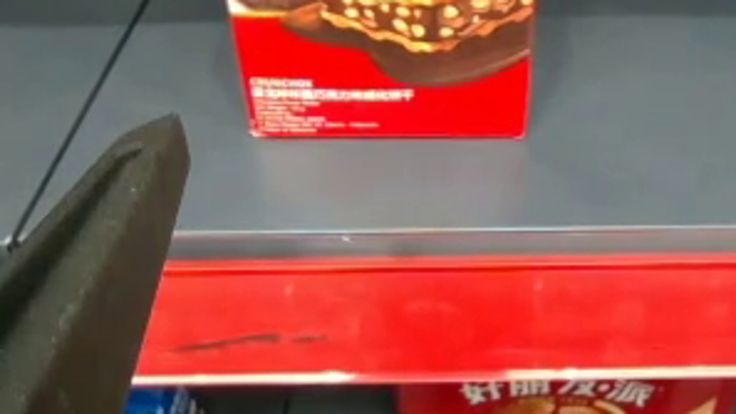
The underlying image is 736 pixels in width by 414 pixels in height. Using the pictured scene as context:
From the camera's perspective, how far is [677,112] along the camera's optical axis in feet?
0.995

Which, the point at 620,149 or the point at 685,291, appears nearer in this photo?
the point at 685,291

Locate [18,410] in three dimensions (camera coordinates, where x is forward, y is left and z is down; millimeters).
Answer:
(77, 31, 18)

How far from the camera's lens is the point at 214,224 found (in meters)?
0.272

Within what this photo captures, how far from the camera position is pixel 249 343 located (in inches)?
10.70

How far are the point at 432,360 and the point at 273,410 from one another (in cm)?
46.5

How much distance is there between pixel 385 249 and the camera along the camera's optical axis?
26.3cm

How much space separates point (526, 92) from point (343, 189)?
0.077 meters

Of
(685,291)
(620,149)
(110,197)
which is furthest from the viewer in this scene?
(620,149)

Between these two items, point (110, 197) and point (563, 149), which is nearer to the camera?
point (110, 197)

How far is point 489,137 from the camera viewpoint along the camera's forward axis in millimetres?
302

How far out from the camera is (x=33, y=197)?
28.5 centimetres

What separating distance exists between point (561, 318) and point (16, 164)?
19.9cm

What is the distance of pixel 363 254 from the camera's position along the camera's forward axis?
0.867 feet

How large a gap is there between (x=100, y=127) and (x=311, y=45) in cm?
9.0

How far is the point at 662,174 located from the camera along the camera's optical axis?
0.908 feet

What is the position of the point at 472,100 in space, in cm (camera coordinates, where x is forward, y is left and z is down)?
(29.6, -3.9, -4.0)

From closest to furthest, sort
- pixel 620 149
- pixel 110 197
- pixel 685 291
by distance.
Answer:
pixel 110 197 < pixel 685 291 < pixel 620 149

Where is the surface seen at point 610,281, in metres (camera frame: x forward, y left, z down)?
(0.252, -0.077, 0.024)

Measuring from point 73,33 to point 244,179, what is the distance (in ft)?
0.455

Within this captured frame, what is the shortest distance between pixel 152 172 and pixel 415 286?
6.05 inches

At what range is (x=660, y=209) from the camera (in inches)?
10.34
